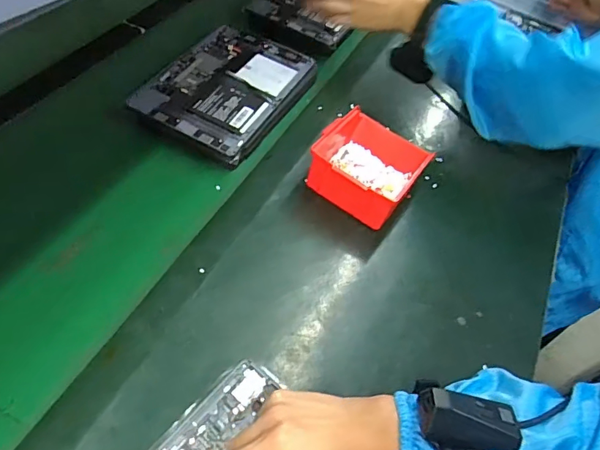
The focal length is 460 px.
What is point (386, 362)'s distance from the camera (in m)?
0.469

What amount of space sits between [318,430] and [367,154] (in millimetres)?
398

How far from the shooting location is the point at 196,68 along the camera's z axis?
681 mm

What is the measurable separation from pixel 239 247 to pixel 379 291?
16.5 centimetres

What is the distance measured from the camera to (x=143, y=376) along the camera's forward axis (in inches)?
16.30

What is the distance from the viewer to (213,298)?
0.474m

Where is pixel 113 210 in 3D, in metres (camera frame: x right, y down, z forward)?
(-0.220, -0.018, 0.544)

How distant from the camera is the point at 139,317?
0.447m

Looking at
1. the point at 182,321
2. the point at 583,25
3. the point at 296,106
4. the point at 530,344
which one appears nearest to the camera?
the point at 182,321

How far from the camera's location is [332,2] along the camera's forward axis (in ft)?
2.302

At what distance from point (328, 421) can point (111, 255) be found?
0.301m

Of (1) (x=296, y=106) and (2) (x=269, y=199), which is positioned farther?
(1) (x=296, y=106)

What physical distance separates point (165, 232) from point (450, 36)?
444mm

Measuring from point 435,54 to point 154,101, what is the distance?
39.0 cm

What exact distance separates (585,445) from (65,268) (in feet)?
1.631

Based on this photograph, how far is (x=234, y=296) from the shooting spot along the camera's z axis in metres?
0.478

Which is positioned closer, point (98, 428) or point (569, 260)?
point (98, 428)

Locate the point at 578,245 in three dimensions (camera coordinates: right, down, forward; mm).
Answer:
(443, 33, 733)

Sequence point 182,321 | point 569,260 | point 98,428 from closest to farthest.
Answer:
1. point 98,428
2. point 182,321
3. point 569,260

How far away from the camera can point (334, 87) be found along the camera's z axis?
736mm

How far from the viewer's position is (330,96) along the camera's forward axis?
0.734 meters

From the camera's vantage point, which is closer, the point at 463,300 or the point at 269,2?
the point at 463,300

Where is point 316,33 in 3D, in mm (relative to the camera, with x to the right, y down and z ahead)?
(28, -329, 789)
